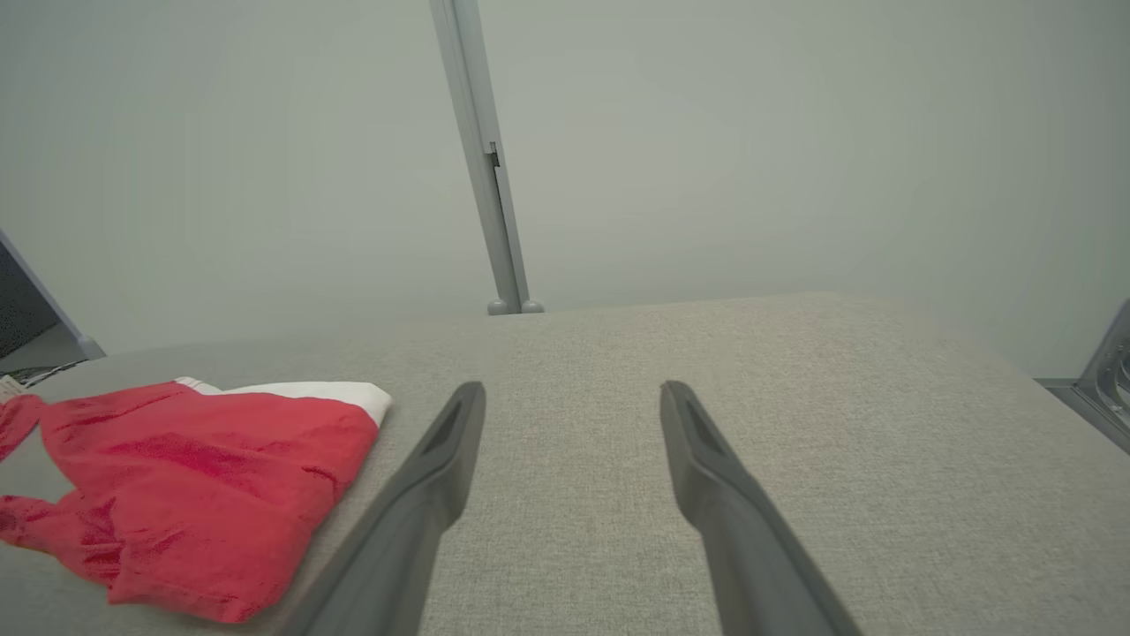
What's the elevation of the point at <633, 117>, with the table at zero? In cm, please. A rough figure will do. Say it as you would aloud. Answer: fifteen centimetres
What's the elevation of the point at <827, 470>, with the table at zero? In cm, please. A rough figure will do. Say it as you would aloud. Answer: zero centimetres
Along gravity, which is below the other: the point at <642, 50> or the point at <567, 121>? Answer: the point at <567, 121>
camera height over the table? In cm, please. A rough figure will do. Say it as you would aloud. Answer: twenty-one centimetres
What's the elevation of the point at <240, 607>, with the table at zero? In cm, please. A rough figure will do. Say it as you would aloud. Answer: two centimetres
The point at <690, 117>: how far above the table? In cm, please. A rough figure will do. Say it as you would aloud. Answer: fourteen centimetres
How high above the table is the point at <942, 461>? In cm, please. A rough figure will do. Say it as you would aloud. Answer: zero centimetres
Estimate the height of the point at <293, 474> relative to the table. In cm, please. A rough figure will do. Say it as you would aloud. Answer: three centimetres
